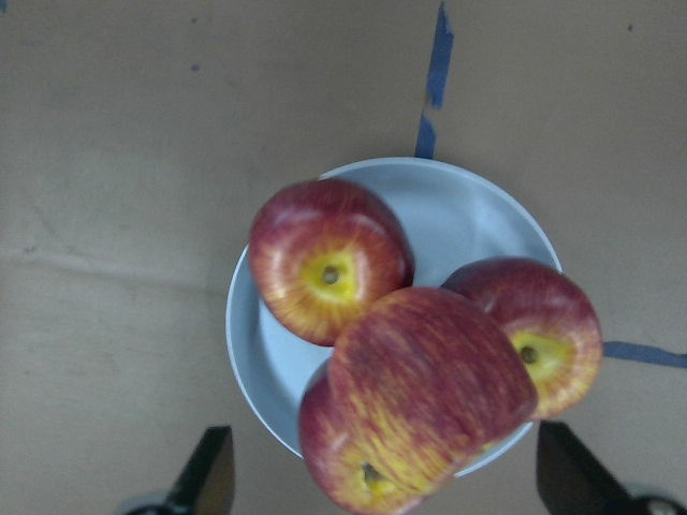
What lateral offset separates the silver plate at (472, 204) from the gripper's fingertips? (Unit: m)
Right: 0.054 m.
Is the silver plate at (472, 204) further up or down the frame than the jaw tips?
Up.
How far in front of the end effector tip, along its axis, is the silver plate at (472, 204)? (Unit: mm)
110 mm.
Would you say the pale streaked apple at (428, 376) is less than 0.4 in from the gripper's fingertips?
No.
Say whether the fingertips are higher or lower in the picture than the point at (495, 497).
Higher.
